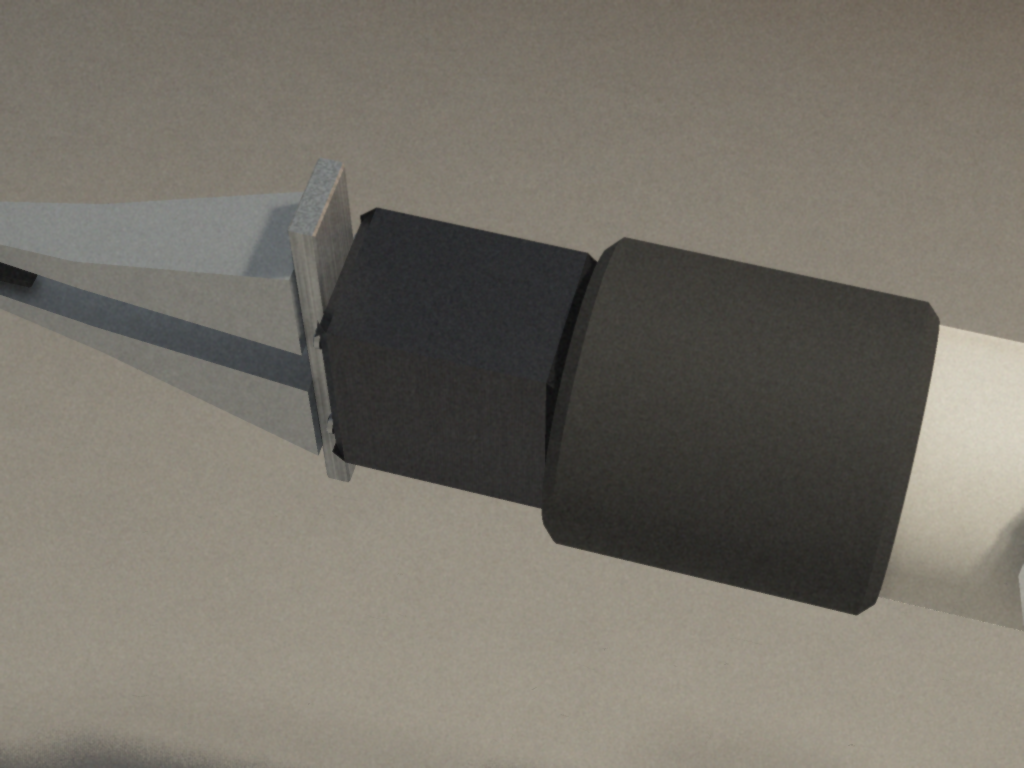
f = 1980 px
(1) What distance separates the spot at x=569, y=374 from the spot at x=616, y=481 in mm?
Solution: approx. 24 millimeters
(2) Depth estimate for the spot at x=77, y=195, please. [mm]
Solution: approx. 1453 millimeters
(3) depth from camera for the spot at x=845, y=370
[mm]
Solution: approx. 396 millimeters
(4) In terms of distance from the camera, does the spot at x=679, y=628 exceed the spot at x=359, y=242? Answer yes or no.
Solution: yes
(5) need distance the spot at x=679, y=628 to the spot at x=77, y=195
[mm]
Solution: approx. 795 millimeters
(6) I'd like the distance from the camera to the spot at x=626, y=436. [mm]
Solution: approx. 400 millimeters
